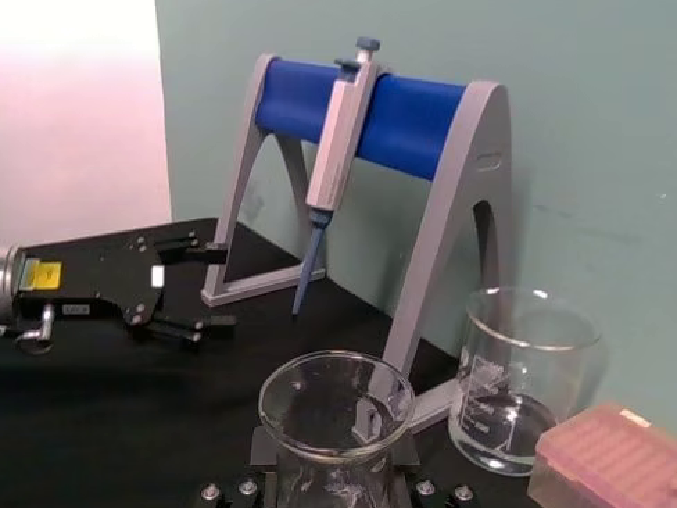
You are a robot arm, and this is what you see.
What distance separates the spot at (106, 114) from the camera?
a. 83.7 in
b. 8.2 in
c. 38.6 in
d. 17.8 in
c. 38.6 in
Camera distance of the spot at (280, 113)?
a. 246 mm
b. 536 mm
b. 536 mm
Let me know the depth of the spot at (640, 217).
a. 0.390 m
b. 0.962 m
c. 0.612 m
a. 0.390 m
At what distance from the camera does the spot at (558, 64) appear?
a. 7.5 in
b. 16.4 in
b. 16.4 in
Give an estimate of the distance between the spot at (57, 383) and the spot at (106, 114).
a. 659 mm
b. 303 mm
a. 659 mm
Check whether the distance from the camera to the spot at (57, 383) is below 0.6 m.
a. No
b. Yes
b. Yes
